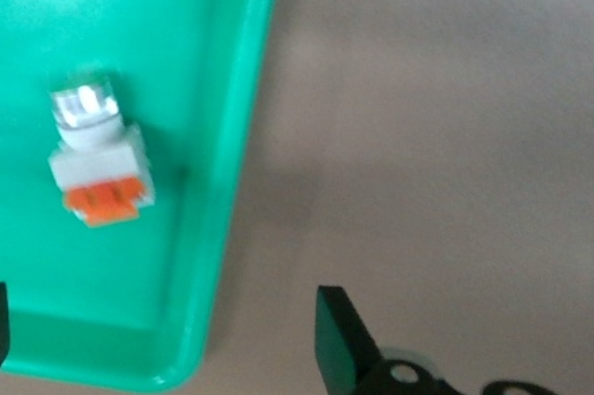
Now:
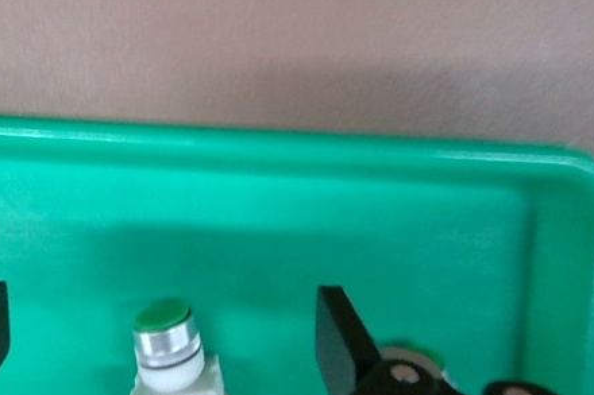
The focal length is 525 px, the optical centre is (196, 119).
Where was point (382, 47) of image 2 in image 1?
out of view
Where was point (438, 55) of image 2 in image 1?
out of view
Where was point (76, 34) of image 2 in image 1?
out of view
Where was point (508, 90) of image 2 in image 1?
out of view
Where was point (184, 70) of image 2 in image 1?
out of view
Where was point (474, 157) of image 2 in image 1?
out of view
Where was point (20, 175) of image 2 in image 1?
out of view
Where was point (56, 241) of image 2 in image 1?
out of view
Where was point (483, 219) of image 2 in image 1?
out of view
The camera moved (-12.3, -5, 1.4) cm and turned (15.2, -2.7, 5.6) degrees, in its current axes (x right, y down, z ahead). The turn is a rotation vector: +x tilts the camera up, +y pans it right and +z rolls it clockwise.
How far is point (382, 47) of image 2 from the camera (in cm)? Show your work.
Same point in image 1: out of view, so can't triangulate
Depth ≈ 21.9 cm
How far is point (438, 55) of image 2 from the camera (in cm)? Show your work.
Same point in image 1: out of view, so can't triangulate
Depth ≈ 21.8 cm
